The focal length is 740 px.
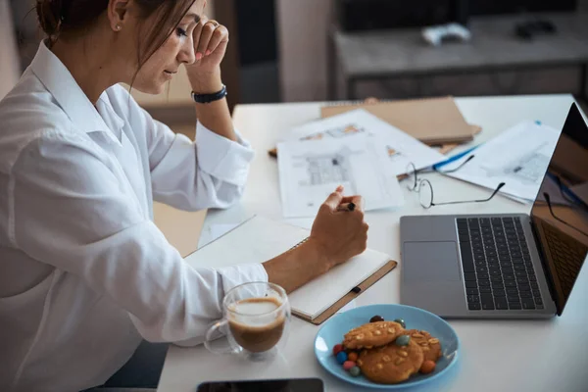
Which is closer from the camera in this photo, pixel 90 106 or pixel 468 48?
pixel 90 106

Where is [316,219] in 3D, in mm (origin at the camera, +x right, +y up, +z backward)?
(37, -39, -1242)

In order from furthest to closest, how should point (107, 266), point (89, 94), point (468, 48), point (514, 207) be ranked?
point (468, 48), point (514, 207), point (89, 94), point (107, 266)

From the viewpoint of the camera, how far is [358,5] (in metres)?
2.96

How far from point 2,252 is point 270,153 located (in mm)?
763

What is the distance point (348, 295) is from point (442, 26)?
2.04m

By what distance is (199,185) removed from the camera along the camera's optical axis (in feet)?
4.88

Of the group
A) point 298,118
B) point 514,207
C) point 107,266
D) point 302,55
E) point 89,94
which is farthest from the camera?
point 302,55

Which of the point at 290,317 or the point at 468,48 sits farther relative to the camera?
the point at 468,48

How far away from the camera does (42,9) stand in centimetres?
112

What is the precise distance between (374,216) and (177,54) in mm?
485

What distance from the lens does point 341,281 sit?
1.16 m

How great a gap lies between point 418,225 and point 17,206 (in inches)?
27.1

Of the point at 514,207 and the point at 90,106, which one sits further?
the point at 514,207

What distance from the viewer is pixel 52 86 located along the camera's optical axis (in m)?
1.09

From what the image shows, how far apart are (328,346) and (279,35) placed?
8.72 feet

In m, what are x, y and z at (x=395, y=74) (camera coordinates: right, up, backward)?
(0.35, 0.42, -2.58)

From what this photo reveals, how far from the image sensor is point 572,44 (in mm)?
2725

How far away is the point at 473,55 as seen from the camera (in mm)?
2680

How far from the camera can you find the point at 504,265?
3.84ft

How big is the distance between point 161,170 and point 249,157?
0.18 meters

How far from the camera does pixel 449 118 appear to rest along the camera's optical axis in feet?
5.93

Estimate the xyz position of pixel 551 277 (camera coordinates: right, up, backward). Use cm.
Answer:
(39, -12, -112)
